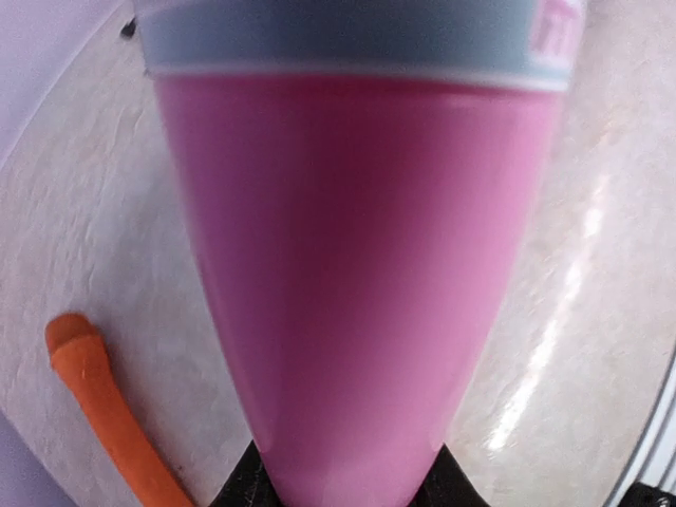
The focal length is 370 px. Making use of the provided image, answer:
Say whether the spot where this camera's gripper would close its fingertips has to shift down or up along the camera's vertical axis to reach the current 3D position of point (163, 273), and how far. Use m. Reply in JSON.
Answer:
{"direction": "up", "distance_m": 0.036}

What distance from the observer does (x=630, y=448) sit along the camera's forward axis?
0.186m

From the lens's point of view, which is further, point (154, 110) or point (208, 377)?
point (154, 110)

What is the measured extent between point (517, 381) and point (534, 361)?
18mm

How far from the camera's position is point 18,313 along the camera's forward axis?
277mm

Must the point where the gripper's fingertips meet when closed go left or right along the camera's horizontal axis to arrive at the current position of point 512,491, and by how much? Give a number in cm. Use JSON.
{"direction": "right", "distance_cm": 11.4}

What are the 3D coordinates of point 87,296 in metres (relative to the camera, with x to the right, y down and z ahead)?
(-0.215, 0.036, 0.268)

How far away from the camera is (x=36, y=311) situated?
273mm

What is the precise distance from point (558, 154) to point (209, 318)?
28.3 centimetres

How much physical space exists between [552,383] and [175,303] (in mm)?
269

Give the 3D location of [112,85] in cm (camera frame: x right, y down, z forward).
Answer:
(-24.4, -18.2, 32.3)

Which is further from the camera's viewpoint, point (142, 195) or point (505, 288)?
point (142, 195)

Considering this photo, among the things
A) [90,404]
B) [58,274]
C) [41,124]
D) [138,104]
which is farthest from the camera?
[41,124]

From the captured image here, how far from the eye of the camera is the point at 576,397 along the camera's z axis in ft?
0.667

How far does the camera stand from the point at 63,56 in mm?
357

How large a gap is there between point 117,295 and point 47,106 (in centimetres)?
29.6

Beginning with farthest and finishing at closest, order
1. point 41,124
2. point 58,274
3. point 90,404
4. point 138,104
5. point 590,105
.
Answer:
point 41,124 → point 138,104 → point 58,274 → point 590,105 → point 90,404

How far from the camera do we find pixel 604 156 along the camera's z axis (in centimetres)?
23.7

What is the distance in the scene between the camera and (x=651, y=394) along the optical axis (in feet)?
0.631

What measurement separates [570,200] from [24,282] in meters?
0.493

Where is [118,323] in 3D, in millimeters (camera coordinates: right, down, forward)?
(-175, 55, 258)

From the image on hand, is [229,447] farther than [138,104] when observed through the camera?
No

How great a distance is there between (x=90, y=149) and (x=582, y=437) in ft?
1.595

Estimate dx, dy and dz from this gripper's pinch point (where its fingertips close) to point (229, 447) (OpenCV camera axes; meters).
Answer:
(-0.077, 0.082, 0.132)

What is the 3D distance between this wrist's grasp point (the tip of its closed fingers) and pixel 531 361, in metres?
0.173

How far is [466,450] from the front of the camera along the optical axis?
8.15 inches

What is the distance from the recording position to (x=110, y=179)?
0.955 feet
